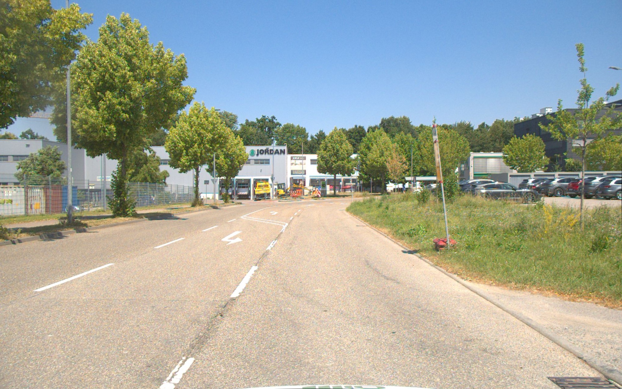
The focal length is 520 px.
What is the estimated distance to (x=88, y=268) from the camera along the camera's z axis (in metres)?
10.1

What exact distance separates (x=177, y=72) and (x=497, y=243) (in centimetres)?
1715

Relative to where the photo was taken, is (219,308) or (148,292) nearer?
(219,308)

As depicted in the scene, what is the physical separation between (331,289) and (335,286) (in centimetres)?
26

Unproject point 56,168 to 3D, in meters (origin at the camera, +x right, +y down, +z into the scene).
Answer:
(-35.76, -3.06, 71.98)

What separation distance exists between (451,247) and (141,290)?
23.9ft

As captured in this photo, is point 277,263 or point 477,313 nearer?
point 477,313

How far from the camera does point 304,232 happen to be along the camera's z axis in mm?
19362

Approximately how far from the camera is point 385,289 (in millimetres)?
8187

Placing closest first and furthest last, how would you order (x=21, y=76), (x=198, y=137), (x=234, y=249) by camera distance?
1. (x=234, y=249)
2. (x=21, y=76)
3. (x=198, y=137)

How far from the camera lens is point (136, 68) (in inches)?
891

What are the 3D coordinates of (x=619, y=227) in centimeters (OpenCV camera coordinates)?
(650, 74, 1119)

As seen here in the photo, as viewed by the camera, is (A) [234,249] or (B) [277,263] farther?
(A) [234,249]

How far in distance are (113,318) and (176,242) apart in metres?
9.06

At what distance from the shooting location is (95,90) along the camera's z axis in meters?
22.1

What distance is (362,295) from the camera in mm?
7663

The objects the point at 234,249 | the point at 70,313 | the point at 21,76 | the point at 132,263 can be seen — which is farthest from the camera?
the point at 21,76

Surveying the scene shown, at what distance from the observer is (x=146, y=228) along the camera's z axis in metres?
20.8

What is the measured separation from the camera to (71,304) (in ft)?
22.8

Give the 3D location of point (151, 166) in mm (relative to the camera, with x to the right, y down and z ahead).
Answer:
(-22190, -3188, 70551)

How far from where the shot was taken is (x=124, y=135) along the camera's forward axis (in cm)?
2355

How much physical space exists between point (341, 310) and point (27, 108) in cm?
1241

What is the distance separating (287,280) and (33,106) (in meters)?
10.8
